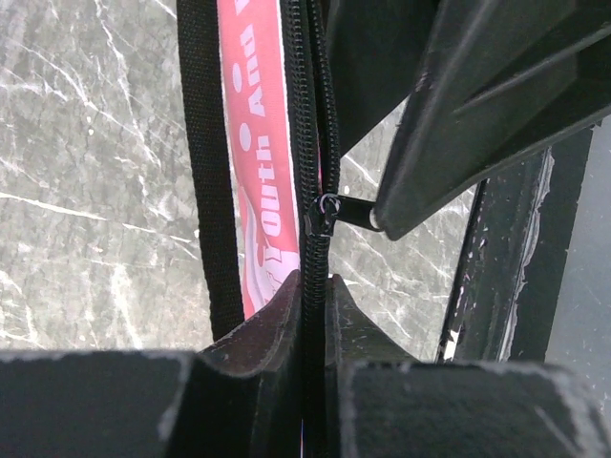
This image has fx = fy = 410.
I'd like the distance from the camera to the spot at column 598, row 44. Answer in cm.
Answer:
10.3
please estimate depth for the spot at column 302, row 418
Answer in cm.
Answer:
10.9
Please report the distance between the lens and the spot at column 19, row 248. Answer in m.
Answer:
0.351
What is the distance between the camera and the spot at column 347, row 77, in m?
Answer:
0.139
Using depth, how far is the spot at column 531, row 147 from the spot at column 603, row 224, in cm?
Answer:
42.9
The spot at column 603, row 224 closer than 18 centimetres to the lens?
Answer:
No
